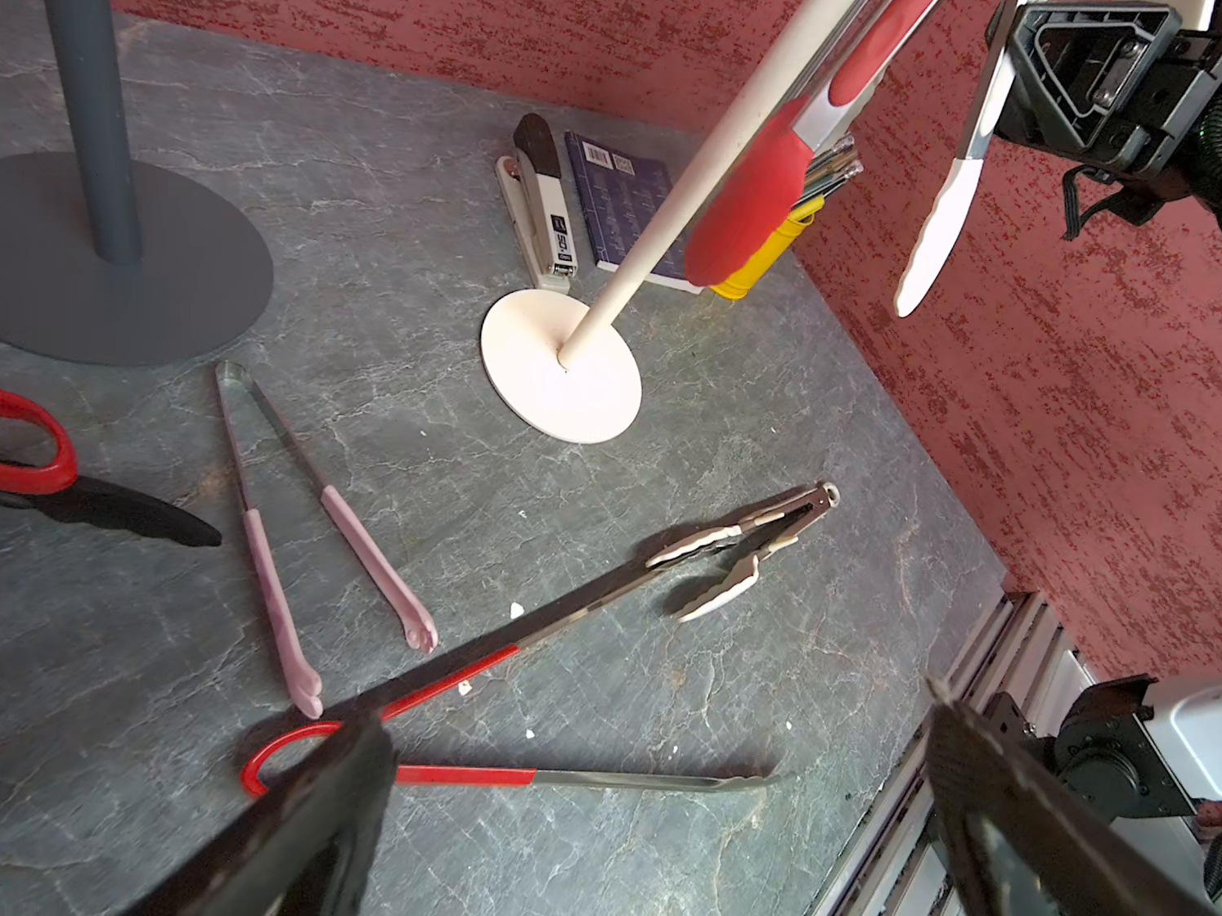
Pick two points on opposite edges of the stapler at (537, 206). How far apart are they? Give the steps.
True size ≈ 14.7 cm
Edges: (517, 125), (559, 292)
Size in pixels = √((559 - 517)² + (292 - 125)²) = 172 px
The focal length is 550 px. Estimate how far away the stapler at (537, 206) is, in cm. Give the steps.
Depth = focal length · true size / size in pixels = 550 · 14.7 / 172 = 47.0 cm
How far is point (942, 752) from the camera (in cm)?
9.2
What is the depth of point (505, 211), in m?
0.505
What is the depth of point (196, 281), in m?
0.319
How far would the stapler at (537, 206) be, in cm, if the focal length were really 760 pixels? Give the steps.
Depth = focal length · true size / size in pixels = 760 · 14.7 / 172 = 65.0 cm
